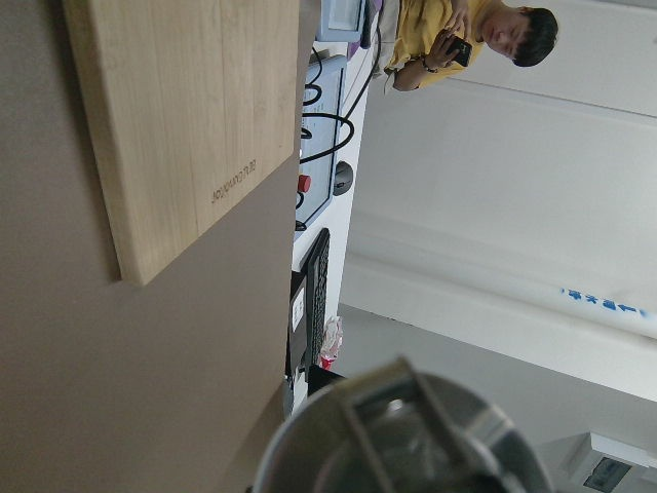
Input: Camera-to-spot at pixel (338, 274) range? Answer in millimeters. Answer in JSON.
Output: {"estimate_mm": 1451}
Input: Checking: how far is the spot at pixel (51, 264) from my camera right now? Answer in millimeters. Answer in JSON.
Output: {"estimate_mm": 251}
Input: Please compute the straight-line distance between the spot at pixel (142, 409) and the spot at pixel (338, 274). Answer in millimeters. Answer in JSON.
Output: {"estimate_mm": 1089}
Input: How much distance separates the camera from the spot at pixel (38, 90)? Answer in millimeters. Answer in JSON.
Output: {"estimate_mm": 215}
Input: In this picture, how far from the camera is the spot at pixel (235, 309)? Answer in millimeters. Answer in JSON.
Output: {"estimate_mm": 503}
